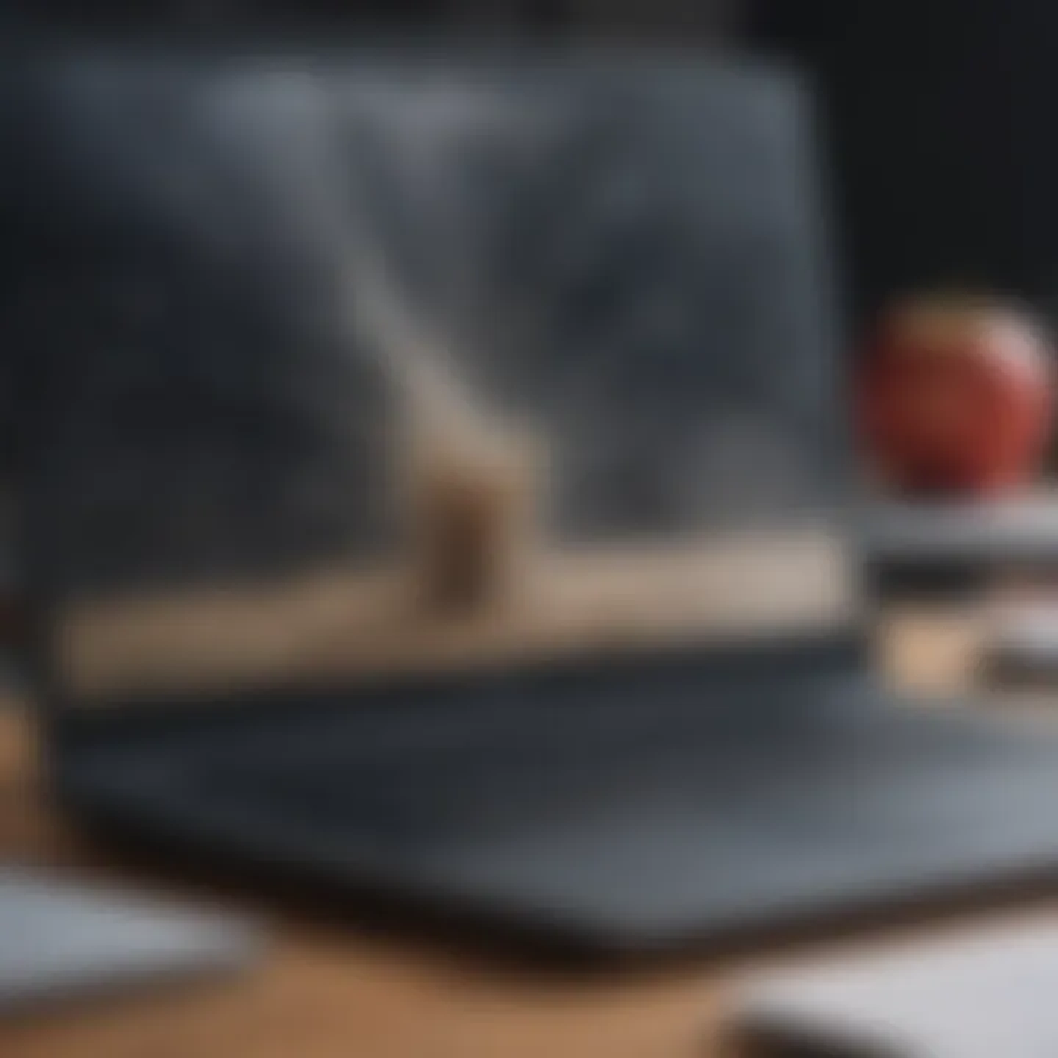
depth of the red apple located at x=955, y=397 (feet) ... 5.8
distance from camera to the laptop lid located at x=422, y=366 (feet) ... 4.2
object width the red apple located at x=955, y=397 (feet) ... 0.3
